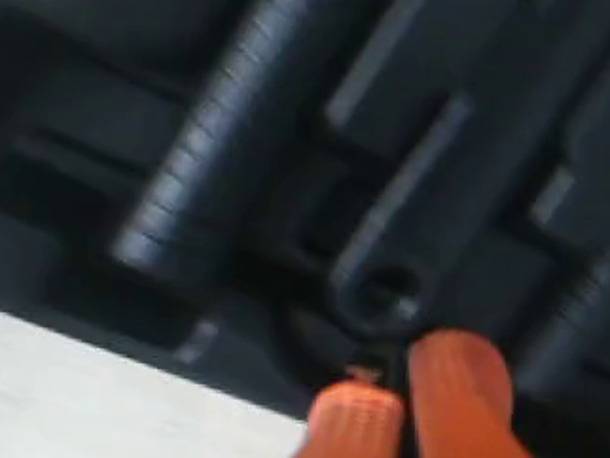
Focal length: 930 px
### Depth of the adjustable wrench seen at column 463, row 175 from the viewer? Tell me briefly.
Maybe 18 centimetres.

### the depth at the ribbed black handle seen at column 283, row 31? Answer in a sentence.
It's roughly 17 centimetres from the lens.

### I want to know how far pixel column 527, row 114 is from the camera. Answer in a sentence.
I'd say 18 centimetres.

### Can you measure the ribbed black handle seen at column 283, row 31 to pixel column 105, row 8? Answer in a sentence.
They're about 3 centimetres apart.

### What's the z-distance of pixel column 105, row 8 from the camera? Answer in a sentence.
That's 17 centimetres.

